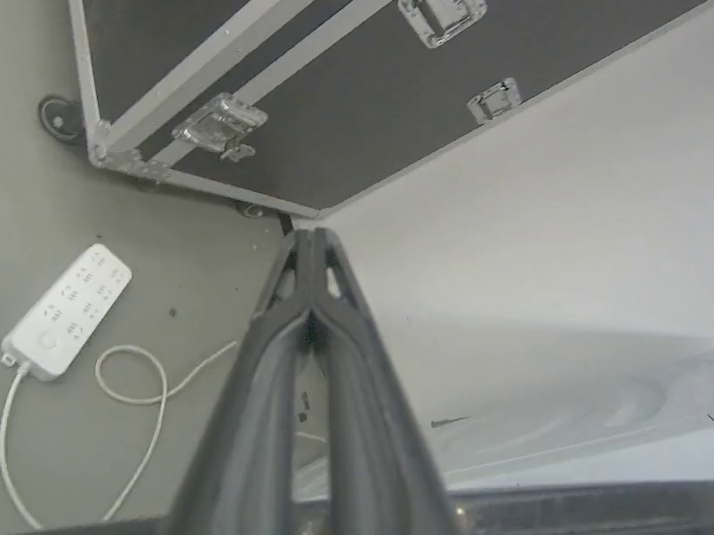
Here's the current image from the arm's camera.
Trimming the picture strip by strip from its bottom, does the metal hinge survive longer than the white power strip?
yes
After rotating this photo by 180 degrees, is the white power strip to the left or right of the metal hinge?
right
